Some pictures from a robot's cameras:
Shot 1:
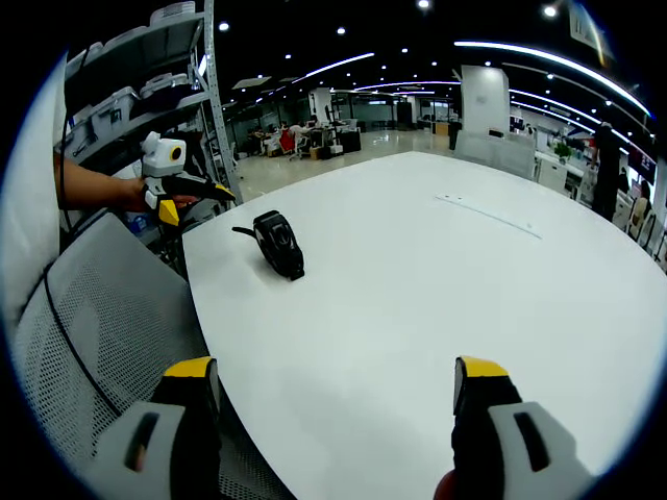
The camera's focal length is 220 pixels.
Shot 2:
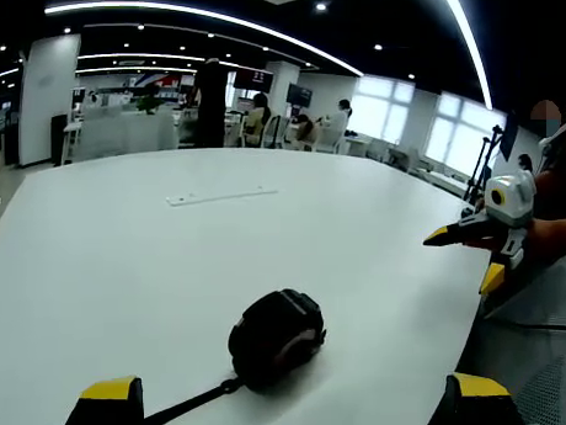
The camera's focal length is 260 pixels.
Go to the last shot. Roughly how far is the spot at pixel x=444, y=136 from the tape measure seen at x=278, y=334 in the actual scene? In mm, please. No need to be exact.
Approx. 6193 mm.

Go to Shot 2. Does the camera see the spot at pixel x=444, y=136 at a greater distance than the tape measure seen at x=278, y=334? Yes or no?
Yes.

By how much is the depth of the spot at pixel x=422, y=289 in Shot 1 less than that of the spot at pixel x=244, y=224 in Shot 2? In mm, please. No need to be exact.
218 mm.

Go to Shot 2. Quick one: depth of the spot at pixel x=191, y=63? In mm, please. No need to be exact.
Approx. 5854 mm.

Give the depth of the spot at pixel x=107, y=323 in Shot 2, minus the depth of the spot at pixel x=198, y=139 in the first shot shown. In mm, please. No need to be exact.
-675 mm.

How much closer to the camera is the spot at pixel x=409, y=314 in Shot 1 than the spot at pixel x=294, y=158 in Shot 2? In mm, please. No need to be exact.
949 mm.

